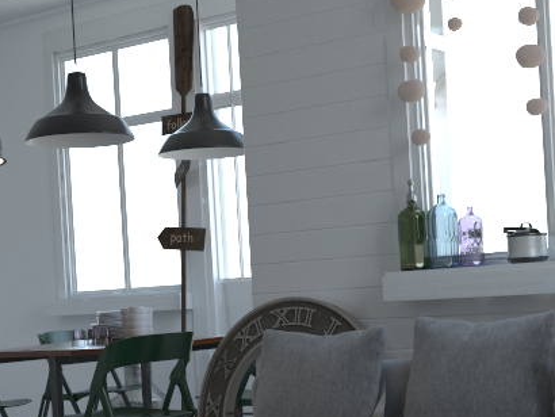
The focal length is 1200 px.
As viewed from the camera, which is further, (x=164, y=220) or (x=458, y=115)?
(x=164, y=220)

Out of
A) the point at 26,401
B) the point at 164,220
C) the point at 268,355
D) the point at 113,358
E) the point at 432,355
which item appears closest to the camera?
the point at 432,355

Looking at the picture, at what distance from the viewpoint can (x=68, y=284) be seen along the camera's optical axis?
33.3 ft

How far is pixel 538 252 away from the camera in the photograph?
505 cm

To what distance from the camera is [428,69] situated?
5.58 meters

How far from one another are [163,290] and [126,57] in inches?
75.7

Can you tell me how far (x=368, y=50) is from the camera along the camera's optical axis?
5695 millimetres

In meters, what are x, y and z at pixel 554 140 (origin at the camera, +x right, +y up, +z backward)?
(1.19, 0.29, -5.21)

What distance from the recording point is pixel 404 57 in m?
5.40

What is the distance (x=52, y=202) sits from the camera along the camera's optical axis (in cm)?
1025

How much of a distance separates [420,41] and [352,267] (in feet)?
3.59

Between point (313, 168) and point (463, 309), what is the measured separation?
41.3 inches

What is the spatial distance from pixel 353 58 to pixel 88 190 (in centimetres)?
479

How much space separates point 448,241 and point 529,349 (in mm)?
6800

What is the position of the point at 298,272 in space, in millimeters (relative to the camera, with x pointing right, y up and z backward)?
(103, -317, -5893)

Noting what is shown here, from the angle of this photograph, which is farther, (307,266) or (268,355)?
(307,266)

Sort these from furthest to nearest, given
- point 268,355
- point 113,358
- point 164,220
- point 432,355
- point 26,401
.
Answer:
point 164,220, point 26,401, point 113,358, point 268,355, point 432,355

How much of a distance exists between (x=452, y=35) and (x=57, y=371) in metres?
2.68

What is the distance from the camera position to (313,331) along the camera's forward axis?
5.73 meters

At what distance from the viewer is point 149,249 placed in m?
9.67

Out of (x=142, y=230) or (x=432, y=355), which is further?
(x=142, y=230)

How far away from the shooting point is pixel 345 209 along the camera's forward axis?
226 inches

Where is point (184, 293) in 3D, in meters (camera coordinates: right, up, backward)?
(-0.70, -0.64, -9.08)
